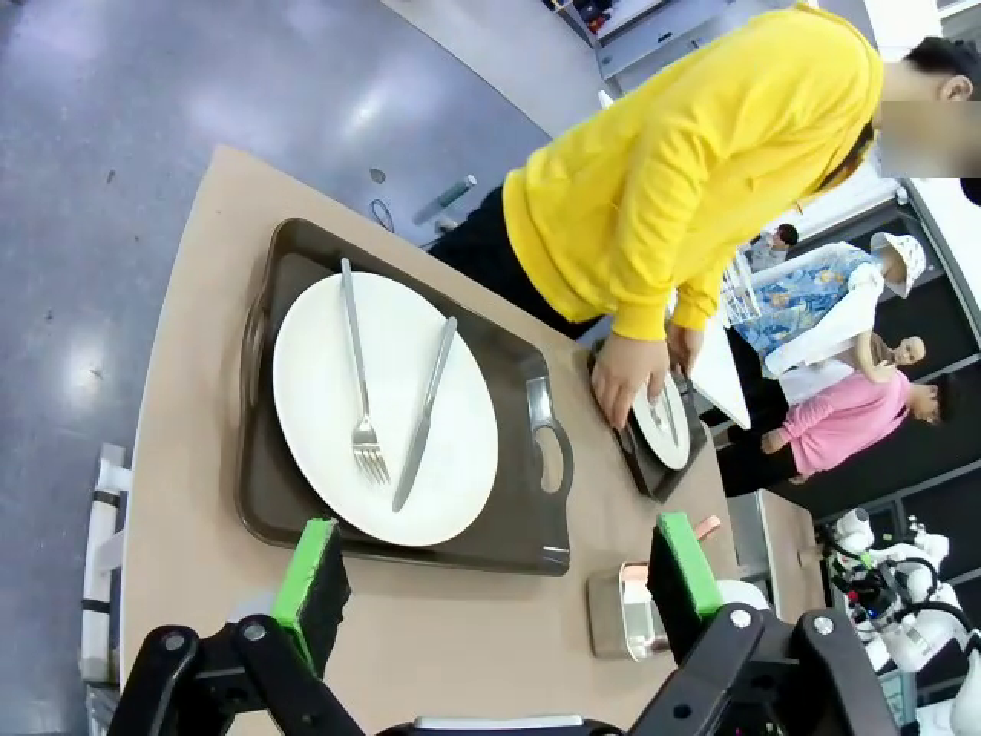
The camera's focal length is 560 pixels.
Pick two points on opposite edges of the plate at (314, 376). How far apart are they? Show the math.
True span ≈ 25.2 cm
Edges: (321, 281), (449, 537)
Span in the image = sqrt((449 - 321)^2 + (537 - 281)^2) = 286 px
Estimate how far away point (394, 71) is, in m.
2.223
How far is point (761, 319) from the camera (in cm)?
189.3
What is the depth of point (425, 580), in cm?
46.5
